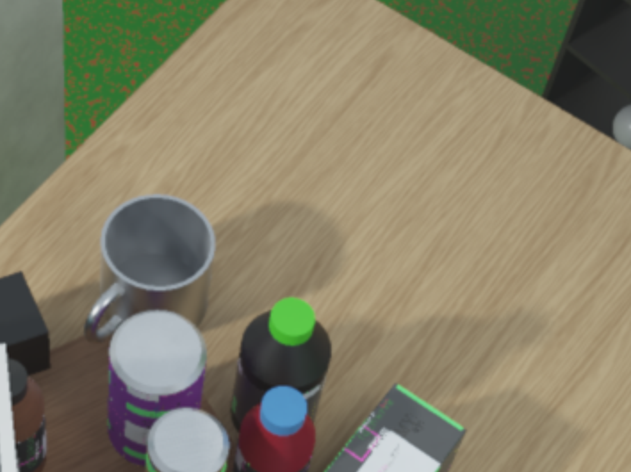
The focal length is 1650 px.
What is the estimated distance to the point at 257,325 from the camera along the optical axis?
1.145 m

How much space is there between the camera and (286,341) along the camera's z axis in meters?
1.115

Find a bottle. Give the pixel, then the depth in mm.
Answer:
(280, 357), 1125 mm

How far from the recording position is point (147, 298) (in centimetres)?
119.2

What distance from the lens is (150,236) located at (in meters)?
1.268

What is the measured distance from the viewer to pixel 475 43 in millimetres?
2511

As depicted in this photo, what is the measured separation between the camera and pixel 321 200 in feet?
4.411
